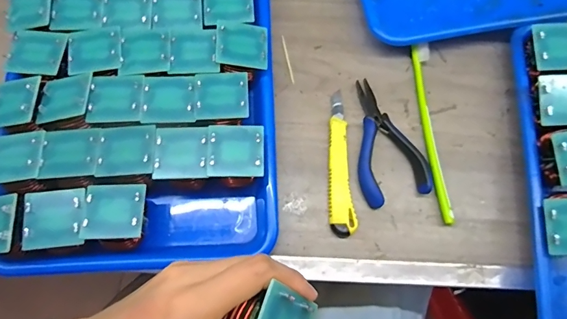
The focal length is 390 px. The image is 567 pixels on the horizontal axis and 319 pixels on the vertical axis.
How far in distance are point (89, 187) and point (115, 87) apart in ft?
0.31

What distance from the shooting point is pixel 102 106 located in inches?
13.67

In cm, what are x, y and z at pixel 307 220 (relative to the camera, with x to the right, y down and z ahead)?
(2.3, 5.6, 36.6)

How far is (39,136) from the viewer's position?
1.104 feet

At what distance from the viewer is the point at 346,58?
0.42 m

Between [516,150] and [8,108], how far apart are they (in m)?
0.47

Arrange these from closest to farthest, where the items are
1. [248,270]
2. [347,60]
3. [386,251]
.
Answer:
[248,270], [386,251], [347,60]

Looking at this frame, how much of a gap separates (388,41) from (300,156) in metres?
0.15

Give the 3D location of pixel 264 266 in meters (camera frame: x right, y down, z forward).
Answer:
(-0.009, 0.051, 0.188)

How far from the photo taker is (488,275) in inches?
13.78

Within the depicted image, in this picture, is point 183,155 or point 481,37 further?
point 481,37

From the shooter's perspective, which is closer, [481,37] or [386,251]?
[386,251]

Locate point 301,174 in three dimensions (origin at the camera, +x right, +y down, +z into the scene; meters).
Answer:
(0.018, 0.014, 0.377)

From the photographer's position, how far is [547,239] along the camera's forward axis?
321mm

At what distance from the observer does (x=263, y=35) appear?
0.37m

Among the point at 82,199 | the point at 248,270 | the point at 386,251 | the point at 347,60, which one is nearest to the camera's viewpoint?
the point at 248,270

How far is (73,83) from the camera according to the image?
354 millimetres

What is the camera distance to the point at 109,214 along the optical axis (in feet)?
1.04

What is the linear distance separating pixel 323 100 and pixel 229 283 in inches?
10.05

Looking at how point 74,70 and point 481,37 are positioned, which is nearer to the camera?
point 74,70

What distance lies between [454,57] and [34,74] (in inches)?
16.20

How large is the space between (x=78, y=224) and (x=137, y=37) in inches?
6.98

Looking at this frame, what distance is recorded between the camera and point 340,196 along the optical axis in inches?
14.26
